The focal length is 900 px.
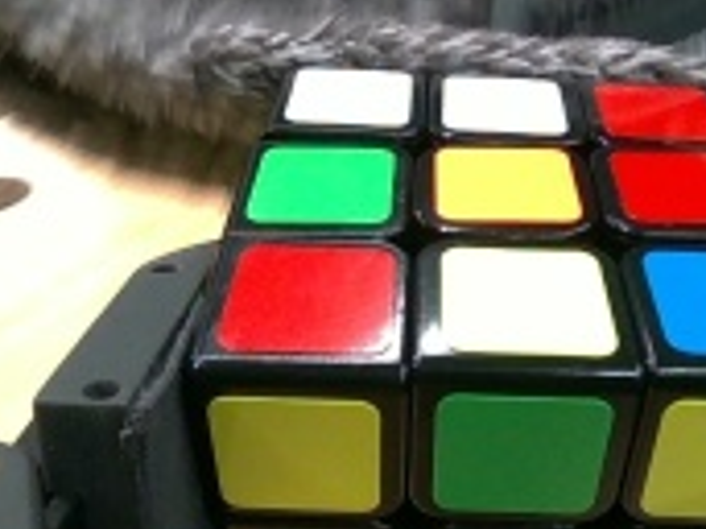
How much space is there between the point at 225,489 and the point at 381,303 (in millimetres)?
22

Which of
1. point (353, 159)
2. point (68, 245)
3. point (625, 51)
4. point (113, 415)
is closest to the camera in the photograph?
point (113, 415)

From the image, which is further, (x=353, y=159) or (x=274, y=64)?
(x=274, y=64)

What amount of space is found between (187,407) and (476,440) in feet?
0.081

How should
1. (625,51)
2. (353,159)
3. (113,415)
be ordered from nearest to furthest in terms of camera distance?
(113,415), (353,159), (625,51)

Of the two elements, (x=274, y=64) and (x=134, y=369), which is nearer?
(x=134, y=369)

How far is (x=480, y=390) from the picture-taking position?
0.238ft

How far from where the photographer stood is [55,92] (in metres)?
0.141

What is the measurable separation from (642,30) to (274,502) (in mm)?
91

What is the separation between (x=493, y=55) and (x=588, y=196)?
0.047m

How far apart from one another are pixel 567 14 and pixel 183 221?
12.67 inches

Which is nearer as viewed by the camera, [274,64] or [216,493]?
[216,493]

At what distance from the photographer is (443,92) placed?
0.104 m

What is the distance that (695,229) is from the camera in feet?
0.273

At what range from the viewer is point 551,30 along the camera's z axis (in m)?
0.136

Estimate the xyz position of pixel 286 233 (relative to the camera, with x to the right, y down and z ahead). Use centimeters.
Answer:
(-0.6, -0.3, 8.6)

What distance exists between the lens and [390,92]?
10.5 cm

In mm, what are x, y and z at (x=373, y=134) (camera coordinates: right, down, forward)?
(2, -14, 97)

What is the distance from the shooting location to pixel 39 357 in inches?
13.62

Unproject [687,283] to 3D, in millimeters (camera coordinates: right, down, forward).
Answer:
(30, 2, 78)

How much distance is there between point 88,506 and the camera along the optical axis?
0.237ft

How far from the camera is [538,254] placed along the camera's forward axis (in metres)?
0.082

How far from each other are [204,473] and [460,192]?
0.036 metres
